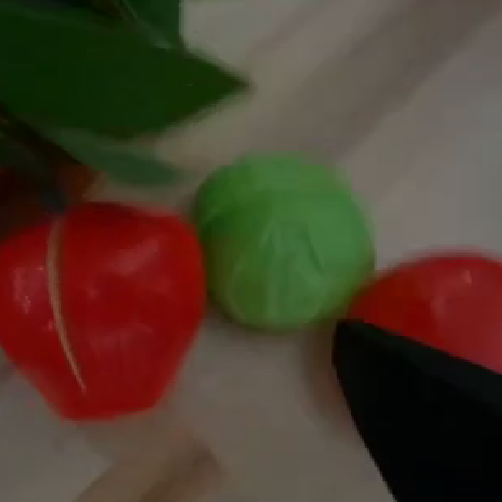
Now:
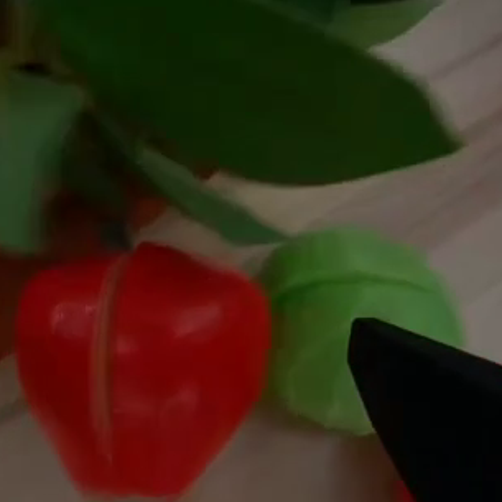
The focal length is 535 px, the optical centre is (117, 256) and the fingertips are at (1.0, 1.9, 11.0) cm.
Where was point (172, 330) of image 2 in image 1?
[117, 273]
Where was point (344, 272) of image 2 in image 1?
[257, 196]
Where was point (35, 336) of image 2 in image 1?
[1, 300]
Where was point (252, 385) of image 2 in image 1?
[195, 306]
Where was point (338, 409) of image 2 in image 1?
[274, 308]
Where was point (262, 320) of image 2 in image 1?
[194, 249]
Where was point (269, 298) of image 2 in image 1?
[197, 230]
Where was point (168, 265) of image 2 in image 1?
[100, 219]
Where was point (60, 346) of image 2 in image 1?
[24, 305]
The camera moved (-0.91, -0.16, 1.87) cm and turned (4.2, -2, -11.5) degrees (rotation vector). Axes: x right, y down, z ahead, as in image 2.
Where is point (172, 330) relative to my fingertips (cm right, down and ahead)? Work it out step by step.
Same point in image 1: (117, 273)
Lens distortion: small
Corrected for the turn = (117, 273) rotated by (-4.2, 2, 11.5) degrees = (128, 314)
Shift in x = 128 - 172 = -44 px
Pixels from centre = 128 - 117 = 11 px
Depth = (focal length × move right - pixels from centre × move ahead) / shift = (535 × (-0.91) - 11 × 1.87) / (-44) = (-486.85 - 20.57) / (-44) = -507.42 / (-44) = 11.5 cm
Right of the camera = (x - centre x) × depth / focal length = (172 - 117) × 11.5 / 535 = 1.2 cm
Down from the camera = (y - centre y) × depth / focal length = (330 - 256) × 11.5 / 535 = 1.6 cm
From the fingertips = (right, down, depth) - fingertips = (1.2, 1.6, 11.5) - (1.0, 1.9, 11.0) = (0.2, -0.3, 0.5) cm
Between the fingers? maybe
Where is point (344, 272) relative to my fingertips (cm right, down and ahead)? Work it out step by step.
Same point in image 1: (257, 196)
Lens distortion: small
Corrected for the turn = (257, 196) rotated by (-4.2, 2, 11.5) degrees = (282, 266)
Shift in x = 282 - 344 = -62 px
Pixels from centre = 282 - 117 = 165 px
Depth = (focal length × move right - pixels from centre × move ahead) / shift = (535 × (-0.91) - 165 × 1.87) / (-62) = (-486.85 - 308.55) / (-62) = -795.4 / (-62) = 12.8 cm
Right of the camera = (x - centre x) × depth / focal length = (344 - 117) × 12.8 / 535 = 5.4 cm
Down from the camera = (y - centre y) × depth / focal length = (272 - 256) × 12.8 / 535 = 0.4 cm
From the fingertips = (right, down, depth) - fingertips = (5.4, 0.4, 12.8) - (1.0, 1.9, 11.0) = (4.4, -1.5, 1.8) cm
Between the fingers? no
